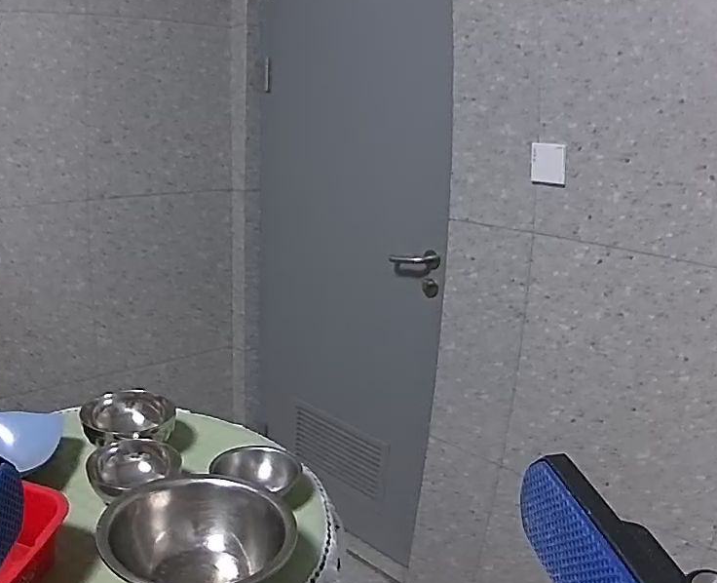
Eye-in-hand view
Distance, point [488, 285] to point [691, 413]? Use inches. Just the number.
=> 20.8
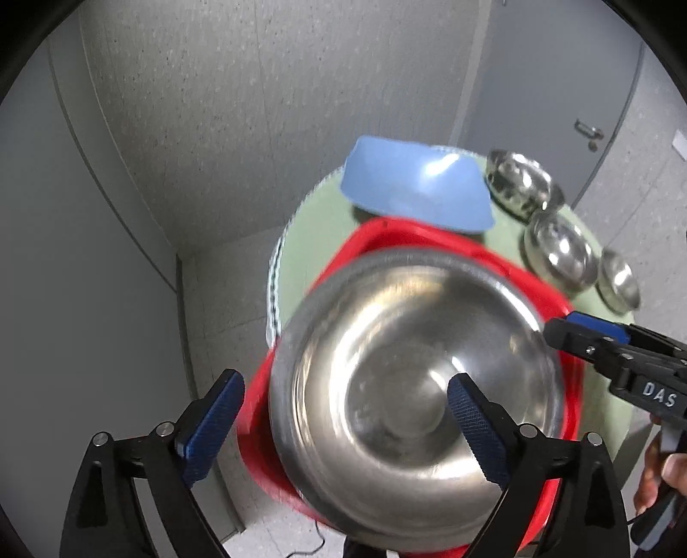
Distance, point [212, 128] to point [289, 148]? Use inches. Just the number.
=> 16.3
